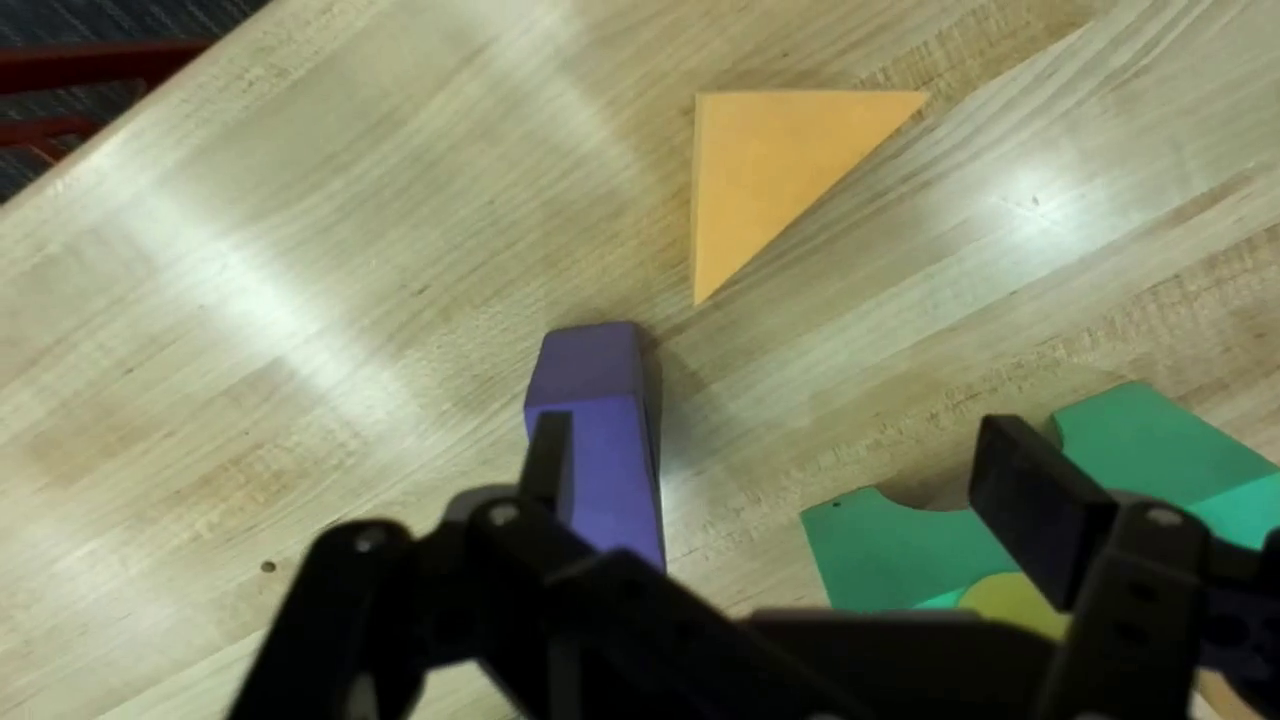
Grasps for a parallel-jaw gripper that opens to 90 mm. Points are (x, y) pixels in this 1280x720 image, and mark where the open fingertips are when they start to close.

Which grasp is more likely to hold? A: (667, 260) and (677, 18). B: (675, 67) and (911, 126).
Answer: B

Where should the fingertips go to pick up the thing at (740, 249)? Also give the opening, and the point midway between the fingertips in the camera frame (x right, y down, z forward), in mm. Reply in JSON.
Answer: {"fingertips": [[717, 41], [803, 235]], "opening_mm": 77, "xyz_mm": [45, -80, 271]}

